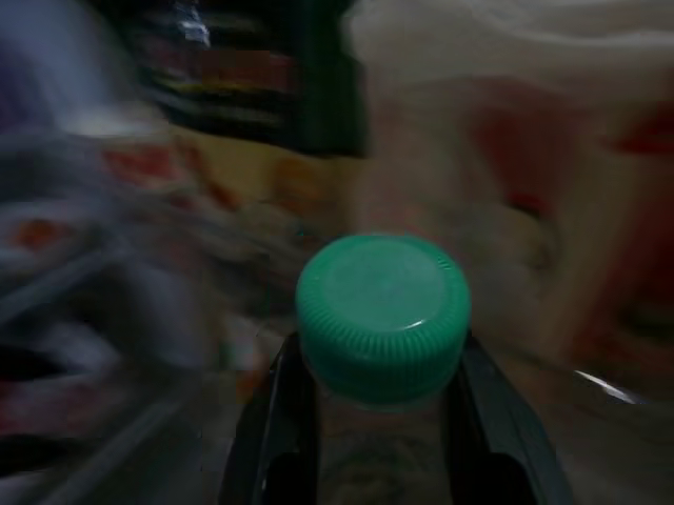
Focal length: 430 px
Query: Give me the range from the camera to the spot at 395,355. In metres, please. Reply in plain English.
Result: The depth of the spot at 395,355 is 0.07 m.
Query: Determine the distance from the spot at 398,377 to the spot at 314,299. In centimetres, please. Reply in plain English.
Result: A string stretched from the spot at 398,377 to the spot at 314,299 would measure 2 cm.
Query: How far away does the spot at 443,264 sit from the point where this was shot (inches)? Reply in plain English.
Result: The spot at 443,264 is at a depth of 3 in.
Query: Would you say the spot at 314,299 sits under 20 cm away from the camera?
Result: yes
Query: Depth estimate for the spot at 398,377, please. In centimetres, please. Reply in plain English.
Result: The spot at 398,377 is at a depth of 7 cm.
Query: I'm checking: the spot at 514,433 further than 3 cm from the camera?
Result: yes
